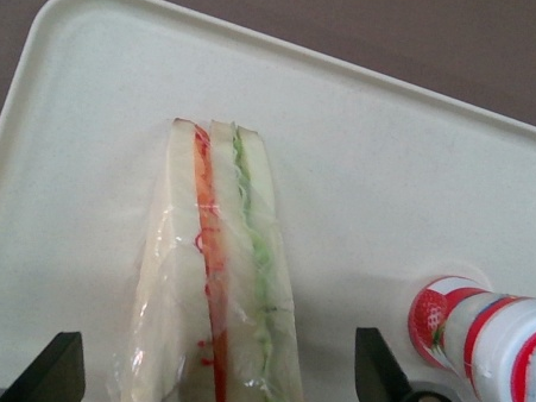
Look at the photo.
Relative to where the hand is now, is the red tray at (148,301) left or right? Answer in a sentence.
I can't answer that: there isn't a red tray in the photo.
